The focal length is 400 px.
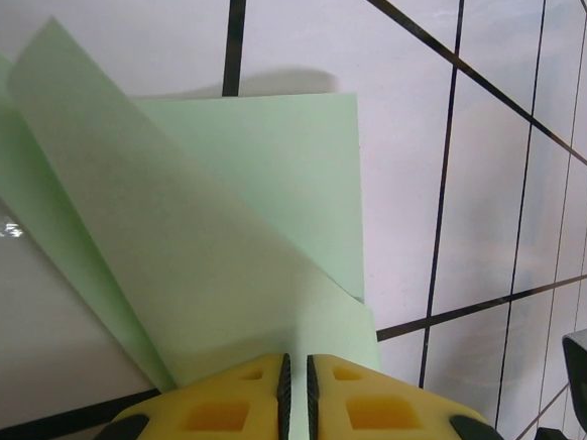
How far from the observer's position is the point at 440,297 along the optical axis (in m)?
0.16

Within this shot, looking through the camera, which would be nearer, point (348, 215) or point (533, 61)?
point (348, 215)

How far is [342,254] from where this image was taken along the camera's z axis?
112 millimetres

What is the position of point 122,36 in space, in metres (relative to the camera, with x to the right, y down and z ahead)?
(-0.028, -0.030, 0.066)

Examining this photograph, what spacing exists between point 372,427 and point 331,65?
8.3cm

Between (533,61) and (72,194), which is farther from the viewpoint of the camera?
(533,61)

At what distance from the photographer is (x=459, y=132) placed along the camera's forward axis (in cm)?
15.9

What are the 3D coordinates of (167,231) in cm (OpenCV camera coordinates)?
(-2.3, 0.2, 7.3)

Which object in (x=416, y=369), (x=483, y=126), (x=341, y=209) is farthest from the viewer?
(x=483, y=126)

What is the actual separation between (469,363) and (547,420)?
200 millimetres

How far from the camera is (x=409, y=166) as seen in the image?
13.4 centimetres

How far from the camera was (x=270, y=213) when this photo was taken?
0.09 meters

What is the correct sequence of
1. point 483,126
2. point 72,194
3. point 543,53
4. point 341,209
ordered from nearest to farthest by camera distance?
point 72,194
point 341,209
point 483,126
point 543,53

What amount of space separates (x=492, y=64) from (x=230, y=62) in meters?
0.14

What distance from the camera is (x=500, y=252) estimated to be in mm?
204

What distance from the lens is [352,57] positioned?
0.355 ft

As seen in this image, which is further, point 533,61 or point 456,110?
point 533,61

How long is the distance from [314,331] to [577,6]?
0.30 m

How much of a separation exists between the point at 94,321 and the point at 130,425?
0.02 meters

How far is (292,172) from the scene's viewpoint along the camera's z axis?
96 mm

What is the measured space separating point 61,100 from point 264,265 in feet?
0.17

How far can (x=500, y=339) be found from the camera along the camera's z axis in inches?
8.60

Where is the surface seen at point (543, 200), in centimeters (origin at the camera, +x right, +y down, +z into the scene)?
(15.8, -1.2, 25.2)
